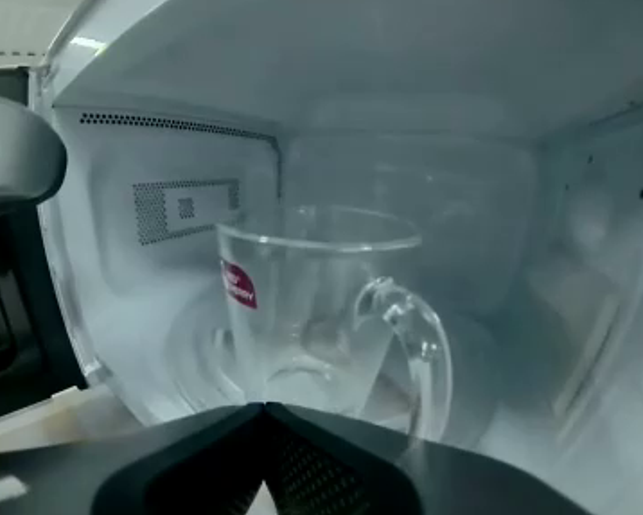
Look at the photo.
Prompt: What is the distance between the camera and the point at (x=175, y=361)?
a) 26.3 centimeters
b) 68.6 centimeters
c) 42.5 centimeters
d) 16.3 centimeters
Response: d) 16.3 centimeters

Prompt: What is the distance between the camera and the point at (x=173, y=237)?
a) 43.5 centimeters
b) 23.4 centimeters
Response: b) 23.4 centimeters

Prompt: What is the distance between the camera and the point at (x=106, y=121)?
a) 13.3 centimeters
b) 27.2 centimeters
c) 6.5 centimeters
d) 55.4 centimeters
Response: a) 13.3 centimeters

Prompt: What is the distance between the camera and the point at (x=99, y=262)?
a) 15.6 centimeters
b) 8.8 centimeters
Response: a) 15.6 centimeters

